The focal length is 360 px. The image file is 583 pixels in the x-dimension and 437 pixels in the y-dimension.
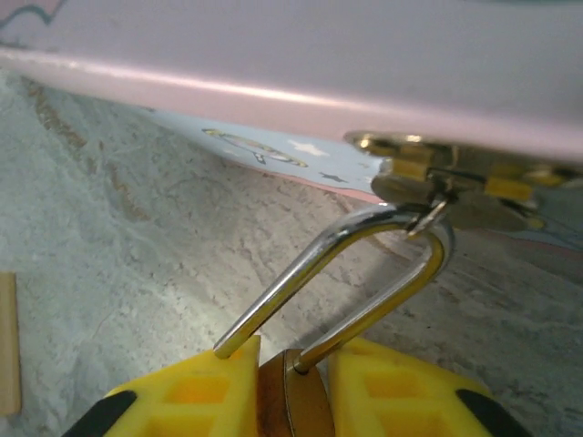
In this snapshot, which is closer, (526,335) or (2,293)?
(526,335)

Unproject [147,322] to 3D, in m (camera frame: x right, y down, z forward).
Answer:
(-0.052, 0.038, 0.127)

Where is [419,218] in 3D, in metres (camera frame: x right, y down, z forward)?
(0.021, 0.000, 0.060)

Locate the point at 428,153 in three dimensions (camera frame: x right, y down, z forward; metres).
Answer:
(0.017, -0.008, 0.046)

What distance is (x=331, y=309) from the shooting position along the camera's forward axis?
10.1 cm

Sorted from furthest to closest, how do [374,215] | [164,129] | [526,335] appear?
[164,129] > [526,335] > [374,215]

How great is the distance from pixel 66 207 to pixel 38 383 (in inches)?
2.92

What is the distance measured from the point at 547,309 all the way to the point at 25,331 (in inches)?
7.57

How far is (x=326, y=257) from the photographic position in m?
0.064

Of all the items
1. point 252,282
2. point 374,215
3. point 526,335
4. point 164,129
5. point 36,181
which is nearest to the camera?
point 374,215

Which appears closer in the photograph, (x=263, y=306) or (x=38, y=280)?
(x=263, y=306)

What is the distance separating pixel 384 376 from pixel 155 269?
9.1 cm

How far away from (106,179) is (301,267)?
4.59 inches

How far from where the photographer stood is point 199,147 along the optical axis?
0.129m

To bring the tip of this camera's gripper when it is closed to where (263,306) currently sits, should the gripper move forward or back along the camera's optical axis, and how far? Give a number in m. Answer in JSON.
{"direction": "back", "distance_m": 0.019}

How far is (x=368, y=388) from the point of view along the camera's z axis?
0.066 meters

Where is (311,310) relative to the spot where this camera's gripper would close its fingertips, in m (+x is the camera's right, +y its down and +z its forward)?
(0.004, -0.009, 0.009)

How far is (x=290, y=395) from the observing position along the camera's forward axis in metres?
0.085

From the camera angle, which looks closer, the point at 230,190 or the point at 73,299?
the point at 230,190

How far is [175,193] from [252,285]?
0.154 ft

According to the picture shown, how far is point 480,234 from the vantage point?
0.290 ft

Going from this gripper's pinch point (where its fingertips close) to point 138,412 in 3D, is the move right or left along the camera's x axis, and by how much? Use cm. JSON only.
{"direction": "left", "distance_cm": 2.7}

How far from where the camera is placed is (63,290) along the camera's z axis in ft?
0.485

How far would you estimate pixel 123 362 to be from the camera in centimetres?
12.9

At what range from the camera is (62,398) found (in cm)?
13.8

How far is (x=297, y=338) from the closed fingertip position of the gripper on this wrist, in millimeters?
10

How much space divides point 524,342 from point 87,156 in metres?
0.170
